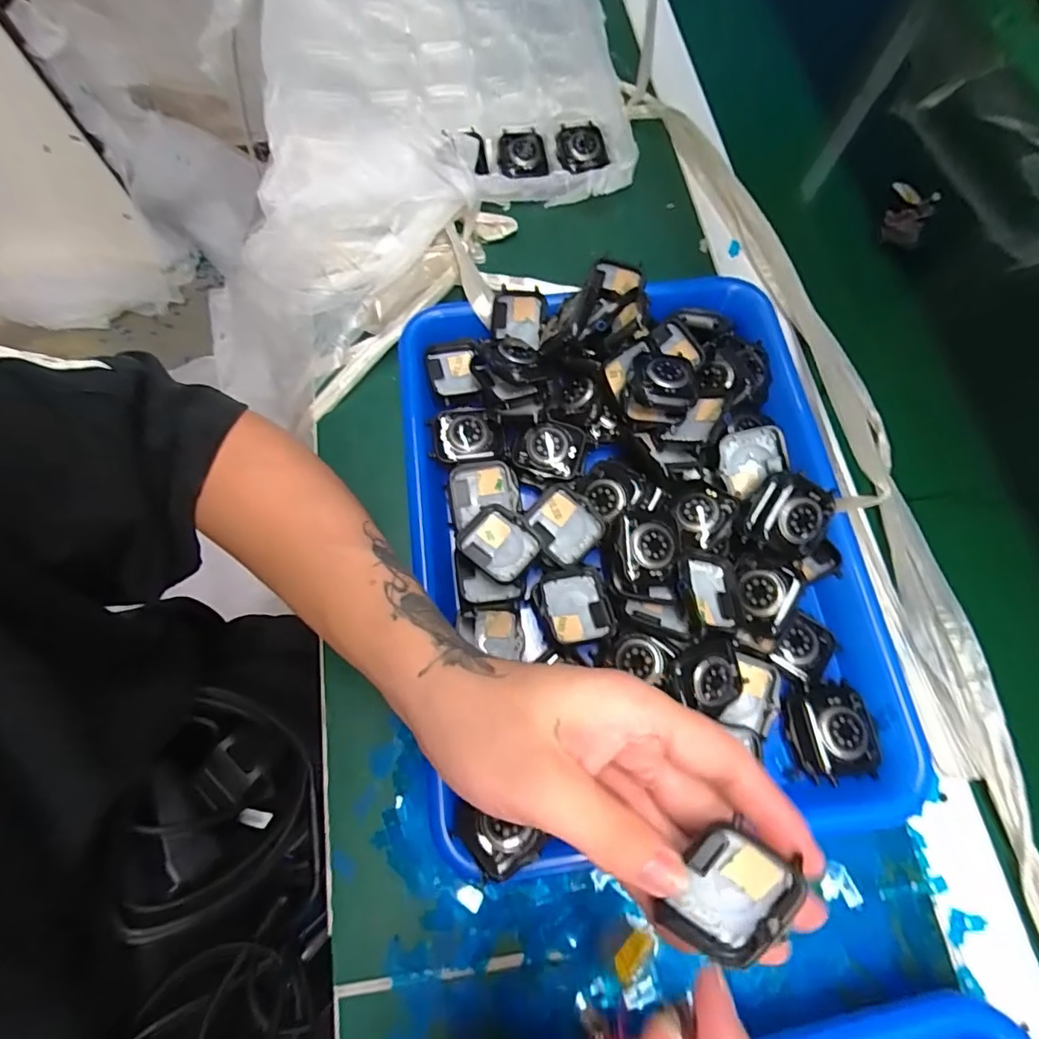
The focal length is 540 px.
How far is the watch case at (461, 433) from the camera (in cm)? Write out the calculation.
Endpoints: (432, 436), (497, 436)
Real size ≈ 4.0 cm
Size in pixels = 497 − 432 = 65 px
Depth = focal length × real size ÷ size in pixels = 540 × 4.0 ÷ 65 = 33.2 cm
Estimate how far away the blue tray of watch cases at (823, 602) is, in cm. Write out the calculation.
Endpoints: (464, 303), (464, 878)
Real size ≈ 33.4 cm
Size in pixels = 878 − 303 = 575 px
Depth = focal length × real size ÷ size in pixels = 540 × 33.4 ÷ 575 = 31.4 cm
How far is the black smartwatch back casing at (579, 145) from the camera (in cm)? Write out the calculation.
Endpoints: (575, 125), (587, 172)
Real size ≈ 3.9 cm
Size in pixels = √((587 − 575)² + (172 − 125)²) = 49 px
Depth = focal length × real size ÷ size in pixels = 540 × 3.9 ÷ 49 = 43.0 cm
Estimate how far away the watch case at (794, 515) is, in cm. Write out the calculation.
Endpoints: (753, 495), (823, 539)
Real size ≈ 4.7 cm
Size in pixels = √((823 − 753)² + (539 − 495)²) = 83 px
Depth = focal length × real size ÷ size in pixels = 540 × 4.7 ÷ 83 = 30.6 cm
